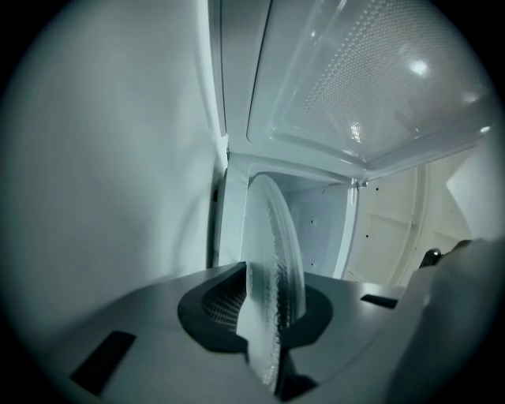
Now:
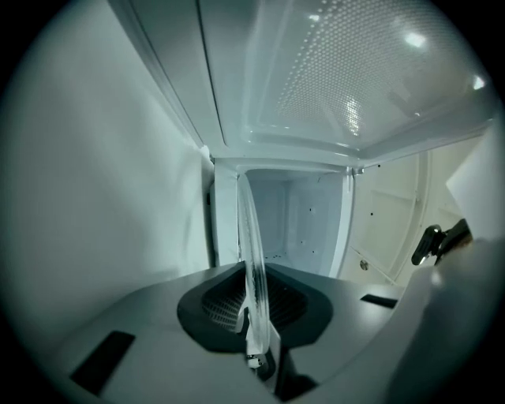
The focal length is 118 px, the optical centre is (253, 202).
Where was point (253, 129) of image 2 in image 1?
[276, 126]
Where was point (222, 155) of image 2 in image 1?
[238, 149]
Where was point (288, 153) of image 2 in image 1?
[302, 157]
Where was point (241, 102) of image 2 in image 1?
[274, 97]
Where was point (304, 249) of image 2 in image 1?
[301, 263]
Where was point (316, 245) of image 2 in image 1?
[316, 257]
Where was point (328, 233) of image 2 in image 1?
[330, 245]
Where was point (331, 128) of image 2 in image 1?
[344, 136]
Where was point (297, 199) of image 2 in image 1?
[299, 211]
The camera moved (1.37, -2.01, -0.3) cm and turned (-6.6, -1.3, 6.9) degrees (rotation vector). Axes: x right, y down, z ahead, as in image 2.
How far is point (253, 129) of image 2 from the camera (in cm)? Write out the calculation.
In image 1: (276, 126)
Lens distortion: too large to triangulate
Depth ≈ 9.1 cm
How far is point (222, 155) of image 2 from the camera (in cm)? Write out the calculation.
In image 1: (238, 149)
Lens distortion: small
Without the rotation = (238, 149) rotated by (6.6, 1.3, -6.9) degrees = (232, 134)
Disparity in y = 134 - 155 = -21 px
Pixels from centre = 134 - 202 = -68 px
Depth = (focal length × move down - pixels from centre × move ahead) / disparity = (118 × (-2.01) - (-68) × (-0.3)) / (-21) = (-237.18 - 20.4) / (-21) = -257.58 / (-21) = 12.3 cm
